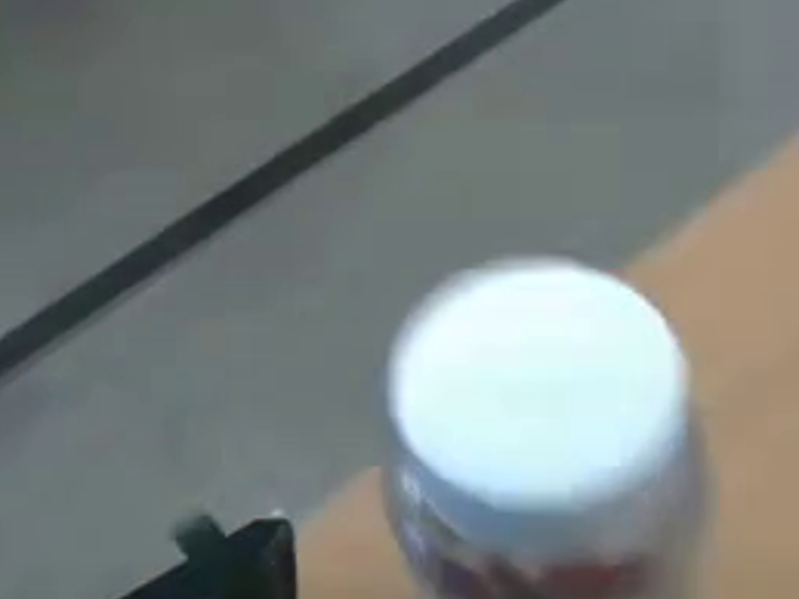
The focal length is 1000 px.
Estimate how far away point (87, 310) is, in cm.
161.6
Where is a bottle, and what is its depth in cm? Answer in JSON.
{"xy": [544, 492], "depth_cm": 15.6}
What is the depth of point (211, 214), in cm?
170.1
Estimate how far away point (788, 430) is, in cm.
28.5
